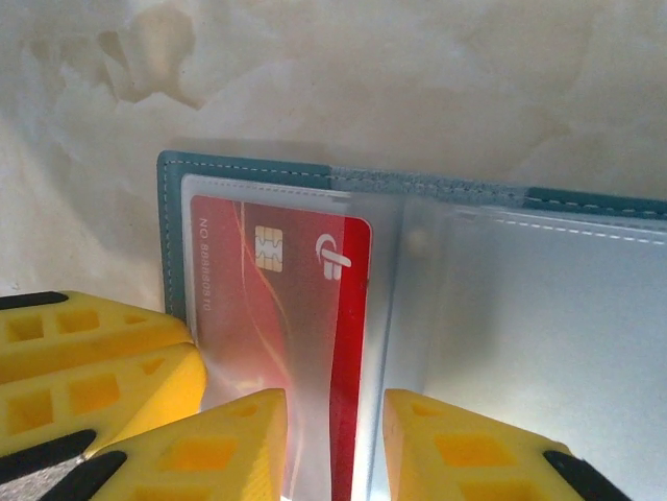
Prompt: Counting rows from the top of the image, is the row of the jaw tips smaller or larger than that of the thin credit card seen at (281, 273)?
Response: Larger.

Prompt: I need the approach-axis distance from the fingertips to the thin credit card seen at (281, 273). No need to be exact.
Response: About 0.02m.

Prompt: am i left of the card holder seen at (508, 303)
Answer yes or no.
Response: Yes.

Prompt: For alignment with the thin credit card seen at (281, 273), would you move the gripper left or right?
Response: Left.

